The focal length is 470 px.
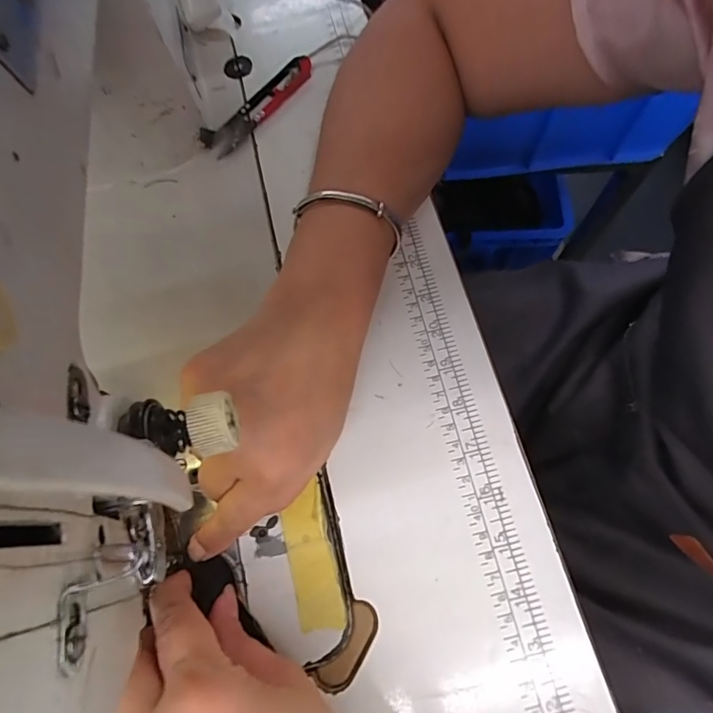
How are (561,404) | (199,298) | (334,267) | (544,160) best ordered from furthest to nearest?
(544,160) → (561,404) → (199,298) → (334,267)

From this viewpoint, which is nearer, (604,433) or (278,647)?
(278,647)

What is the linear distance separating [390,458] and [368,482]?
18 millimetres

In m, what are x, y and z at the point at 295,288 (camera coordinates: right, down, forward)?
(-0.030, -0.034, 0.230)

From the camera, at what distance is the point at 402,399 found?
0.278m

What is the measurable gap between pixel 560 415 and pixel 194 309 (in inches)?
13.01

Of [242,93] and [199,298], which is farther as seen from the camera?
[242,93]

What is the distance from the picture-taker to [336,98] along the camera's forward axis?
286mm

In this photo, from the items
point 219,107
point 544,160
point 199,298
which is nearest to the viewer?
point 199,298

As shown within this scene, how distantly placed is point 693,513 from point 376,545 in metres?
0.239

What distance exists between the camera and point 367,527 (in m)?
0.255

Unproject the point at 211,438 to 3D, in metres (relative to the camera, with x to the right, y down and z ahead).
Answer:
(-0.045, 0.026, 0.146)

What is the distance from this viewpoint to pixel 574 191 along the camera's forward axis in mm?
772

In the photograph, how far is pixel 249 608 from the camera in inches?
9.48

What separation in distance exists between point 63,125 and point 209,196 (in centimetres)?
19.1

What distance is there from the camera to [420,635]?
23.9 cm

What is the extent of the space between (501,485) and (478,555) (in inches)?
1.54

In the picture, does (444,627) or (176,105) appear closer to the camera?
(444,627)

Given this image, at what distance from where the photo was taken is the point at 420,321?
294 mm

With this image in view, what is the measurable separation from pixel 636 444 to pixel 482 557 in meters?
0.183

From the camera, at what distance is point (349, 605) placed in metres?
0.244

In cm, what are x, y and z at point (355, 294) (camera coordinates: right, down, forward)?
(-0.1, -3.2, 24.1)

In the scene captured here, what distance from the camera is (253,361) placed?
0.724 ft
